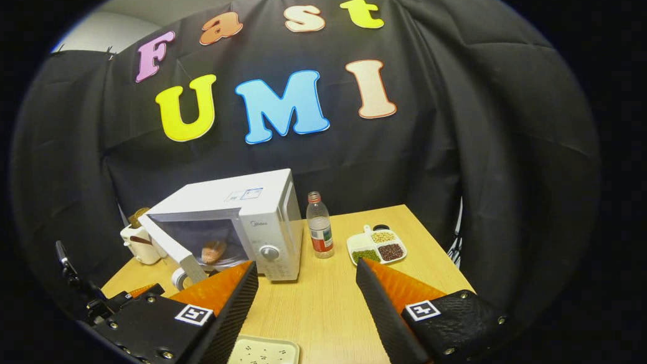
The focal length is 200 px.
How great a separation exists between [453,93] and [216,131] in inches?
38.54

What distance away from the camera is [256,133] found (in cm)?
75.0

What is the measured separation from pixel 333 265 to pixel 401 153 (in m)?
0.56

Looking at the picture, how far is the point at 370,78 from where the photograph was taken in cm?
70.8

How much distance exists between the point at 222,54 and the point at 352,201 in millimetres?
948

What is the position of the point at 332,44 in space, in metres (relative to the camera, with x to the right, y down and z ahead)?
(0.058, -0.666, 0.668)

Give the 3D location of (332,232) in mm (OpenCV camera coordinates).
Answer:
(34, 196, 663)

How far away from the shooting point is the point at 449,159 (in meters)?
0.71

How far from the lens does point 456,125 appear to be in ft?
2.01

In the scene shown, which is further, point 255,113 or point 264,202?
point 255,113

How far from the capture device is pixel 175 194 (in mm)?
532

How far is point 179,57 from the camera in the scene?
1.938 feet

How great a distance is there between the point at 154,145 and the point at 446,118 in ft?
4.32

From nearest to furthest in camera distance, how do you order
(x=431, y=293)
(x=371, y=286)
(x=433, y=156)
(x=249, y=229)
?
(x=431, y=293) → (x=371, y=286) → (x=249, y=229) → (x=433, y=156)

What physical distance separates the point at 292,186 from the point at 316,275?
0.30 metres

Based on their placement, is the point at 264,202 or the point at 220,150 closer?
the point at 264,202

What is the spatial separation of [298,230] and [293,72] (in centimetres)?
67.8

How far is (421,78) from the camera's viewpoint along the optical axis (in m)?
0.68

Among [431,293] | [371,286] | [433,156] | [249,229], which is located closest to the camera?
[431,293]

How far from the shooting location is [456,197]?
0.75 meters

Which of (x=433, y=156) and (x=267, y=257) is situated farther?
(x=433, y=156)

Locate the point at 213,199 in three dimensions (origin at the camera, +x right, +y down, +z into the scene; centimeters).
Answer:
(-27.5, 5.2, 44.6)

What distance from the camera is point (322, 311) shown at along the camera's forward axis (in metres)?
0.35
